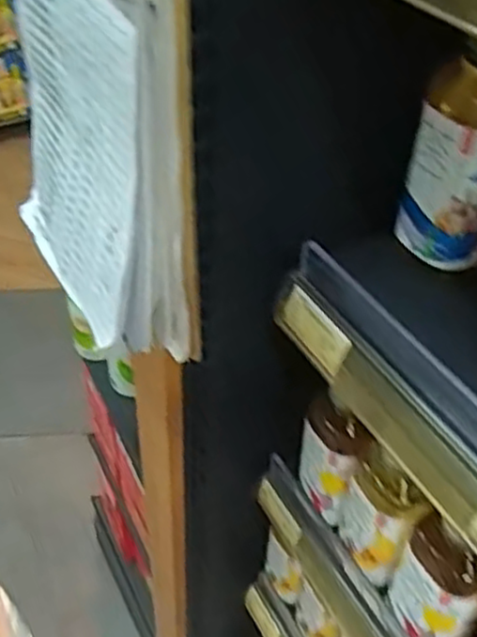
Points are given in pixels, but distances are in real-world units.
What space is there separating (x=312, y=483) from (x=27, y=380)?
1851mm

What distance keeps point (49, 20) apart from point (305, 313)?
0.272 meters

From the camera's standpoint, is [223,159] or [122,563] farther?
[122,563]

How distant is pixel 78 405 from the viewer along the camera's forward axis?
228.6 cm

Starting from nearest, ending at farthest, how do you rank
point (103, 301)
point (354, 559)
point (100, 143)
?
point (100, 143) → point (103, 301) → point (354, 559)

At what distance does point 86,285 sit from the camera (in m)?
0.500

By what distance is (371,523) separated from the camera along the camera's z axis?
59.1 cm

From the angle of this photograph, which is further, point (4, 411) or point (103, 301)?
point (4, 411)

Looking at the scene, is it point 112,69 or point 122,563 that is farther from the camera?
point 122,563

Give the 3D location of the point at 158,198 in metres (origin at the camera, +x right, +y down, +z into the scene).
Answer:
(-0.049, -0.072, 0.414)

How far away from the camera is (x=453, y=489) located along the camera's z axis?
0.471 metres

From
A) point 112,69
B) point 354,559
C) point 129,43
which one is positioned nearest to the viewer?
point 129,43

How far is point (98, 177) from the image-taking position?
0.455m

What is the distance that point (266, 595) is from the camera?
892mm

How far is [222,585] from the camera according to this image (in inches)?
56.67

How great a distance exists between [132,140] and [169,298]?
0.405 ft

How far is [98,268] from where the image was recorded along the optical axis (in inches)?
19.13

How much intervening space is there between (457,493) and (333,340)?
0.125 metres

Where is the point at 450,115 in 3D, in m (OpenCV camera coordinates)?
(0.140, -0.137, 0.480)

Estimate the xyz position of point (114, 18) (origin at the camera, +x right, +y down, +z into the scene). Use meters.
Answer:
(-0.064, -0.154, 0.348)

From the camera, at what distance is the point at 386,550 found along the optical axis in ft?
1.926

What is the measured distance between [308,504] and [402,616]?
0.410ft

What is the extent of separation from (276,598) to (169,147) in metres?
0.659
